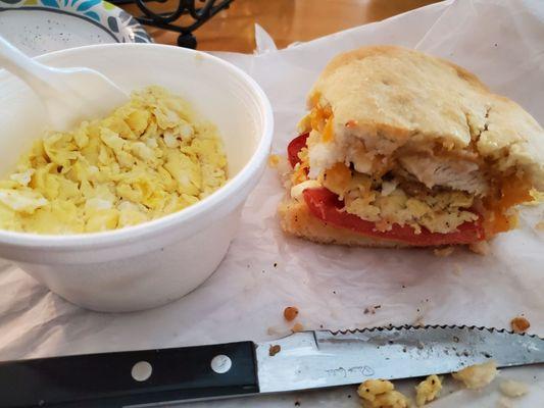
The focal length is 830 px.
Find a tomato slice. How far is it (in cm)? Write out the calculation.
Position in the image: (397, 232)
Edge pixels: (307, 205), (481, 240)
Apparent size = √((481 − 307)² + (240 − 205)²) = 177 px
Actual size ≈ 6.4 cm
Distance = focal length × actual size / apparent size = 830 × 6.4 / 177 = 30.0 cm
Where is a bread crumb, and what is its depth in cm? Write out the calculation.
Position in the image: (477, 374)
Edge pixels: (453, 377), (496, 370)
Apparent size = √((496 − 453)² + (377 − 370)²) = 44 px
Actual size ≈ 1.4 cm
Distance = focal length × actual size / apparent size = 830 × 1.4 / 44 = 26.4 cm
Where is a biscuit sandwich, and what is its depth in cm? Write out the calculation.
Position in the image: (408, 154)
Edge pixels: (288, 156), (543, 154)
Apparent size = √((543 − 288)² + (156 − 154)²) = 255 px
Actual size ≈ 9.2 cm
Distance = focal length × actual size / apparent size = 830 × 9.2 / 255 = 29.9 cm
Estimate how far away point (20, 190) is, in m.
0.267
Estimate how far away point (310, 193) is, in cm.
30.6
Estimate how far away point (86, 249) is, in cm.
23.7
